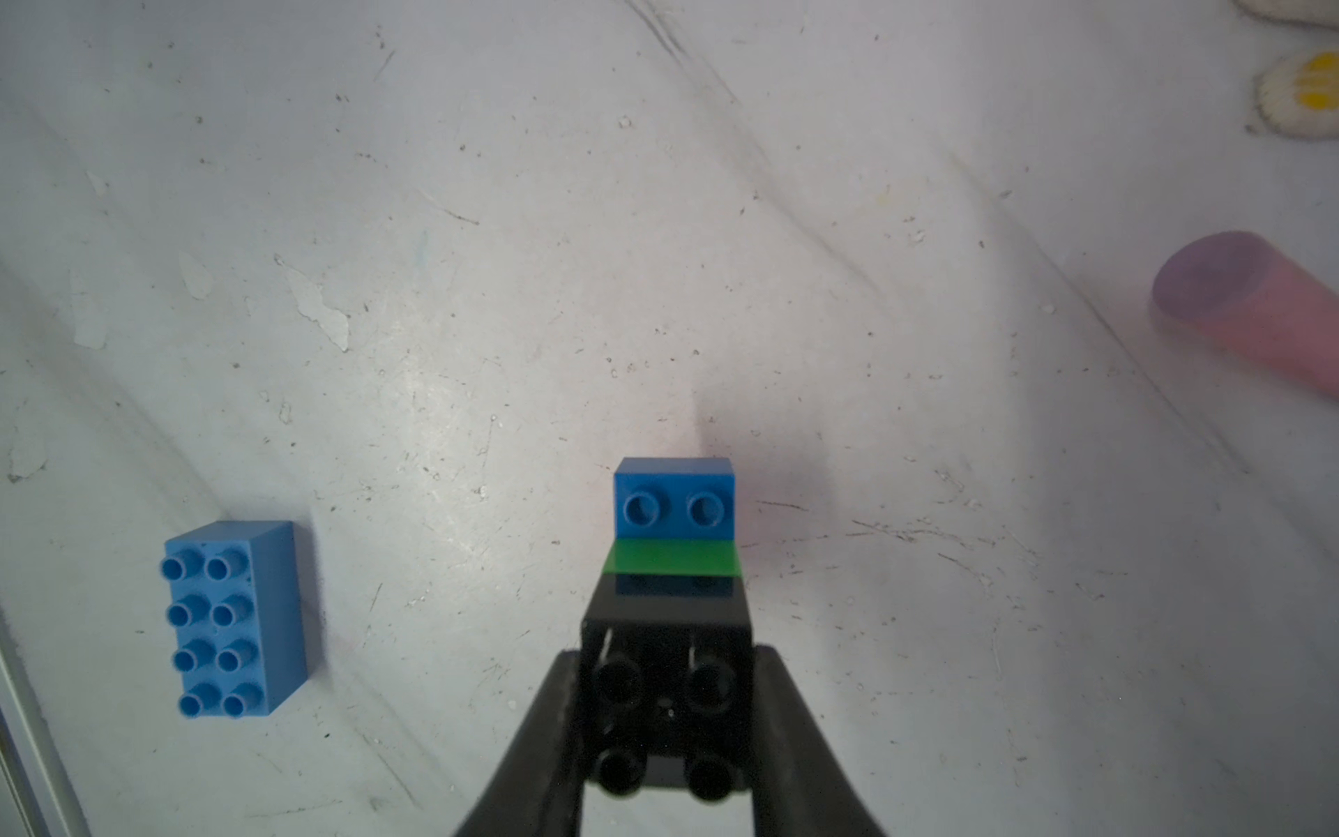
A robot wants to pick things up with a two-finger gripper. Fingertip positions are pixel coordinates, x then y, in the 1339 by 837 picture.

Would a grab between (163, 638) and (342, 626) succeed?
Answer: Yes

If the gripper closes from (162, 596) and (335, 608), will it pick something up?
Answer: Yes

